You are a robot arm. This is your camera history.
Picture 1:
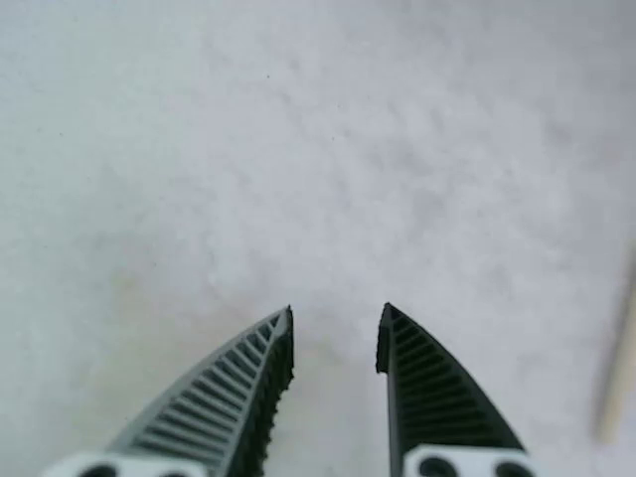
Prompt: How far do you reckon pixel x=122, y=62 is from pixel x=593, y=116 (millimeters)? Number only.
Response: 185

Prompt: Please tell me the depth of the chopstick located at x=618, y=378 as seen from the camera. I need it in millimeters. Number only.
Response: 136

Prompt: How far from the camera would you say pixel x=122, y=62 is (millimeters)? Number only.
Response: 196

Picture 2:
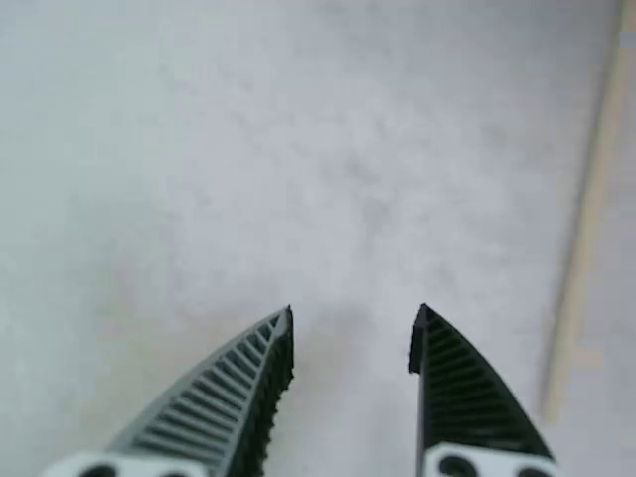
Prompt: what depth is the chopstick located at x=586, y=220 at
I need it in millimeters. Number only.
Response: 148

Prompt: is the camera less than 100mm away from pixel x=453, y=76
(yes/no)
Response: no

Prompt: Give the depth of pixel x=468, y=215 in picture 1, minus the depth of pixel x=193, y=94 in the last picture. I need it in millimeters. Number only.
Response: -37

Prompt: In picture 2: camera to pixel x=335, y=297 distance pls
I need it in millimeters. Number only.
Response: 167

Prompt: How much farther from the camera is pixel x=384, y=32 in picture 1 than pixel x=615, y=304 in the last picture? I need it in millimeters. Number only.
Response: 22

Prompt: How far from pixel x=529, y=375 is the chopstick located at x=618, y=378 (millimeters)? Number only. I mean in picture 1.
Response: 25

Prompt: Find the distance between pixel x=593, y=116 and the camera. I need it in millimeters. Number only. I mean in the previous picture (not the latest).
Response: 145

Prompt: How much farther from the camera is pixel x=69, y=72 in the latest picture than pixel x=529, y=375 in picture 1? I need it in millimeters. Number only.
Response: 64

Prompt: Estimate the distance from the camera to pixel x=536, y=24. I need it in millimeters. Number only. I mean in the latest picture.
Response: 156

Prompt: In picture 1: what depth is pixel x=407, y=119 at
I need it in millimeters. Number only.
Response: 161

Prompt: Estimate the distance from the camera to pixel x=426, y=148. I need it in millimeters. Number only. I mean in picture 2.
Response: 163

